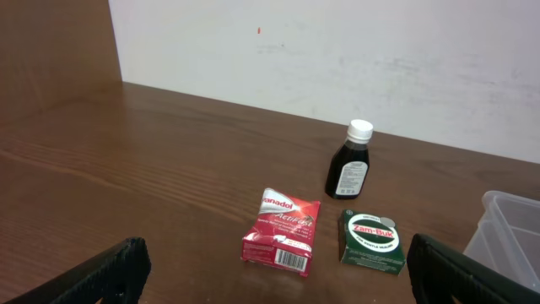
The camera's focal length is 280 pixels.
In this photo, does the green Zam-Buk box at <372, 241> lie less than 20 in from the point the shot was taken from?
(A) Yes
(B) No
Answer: (A) Yes
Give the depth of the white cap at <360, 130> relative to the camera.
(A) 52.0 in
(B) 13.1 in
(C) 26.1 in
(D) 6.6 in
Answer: (B) 13.1 in
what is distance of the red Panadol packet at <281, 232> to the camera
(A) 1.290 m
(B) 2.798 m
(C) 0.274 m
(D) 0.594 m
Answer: (C) 0.274 m
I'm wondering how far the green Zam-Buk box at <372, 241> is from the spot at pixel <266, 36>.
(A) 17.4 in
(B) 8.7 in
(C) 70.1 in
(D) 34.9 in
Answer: (A) 17.4 in
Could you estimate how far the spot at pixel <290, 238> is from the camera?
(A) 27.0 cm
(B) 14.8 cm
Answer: (A) 27.0 cm
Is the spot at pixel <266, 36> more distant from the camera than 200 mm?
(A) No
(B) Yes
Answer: (B) Yes
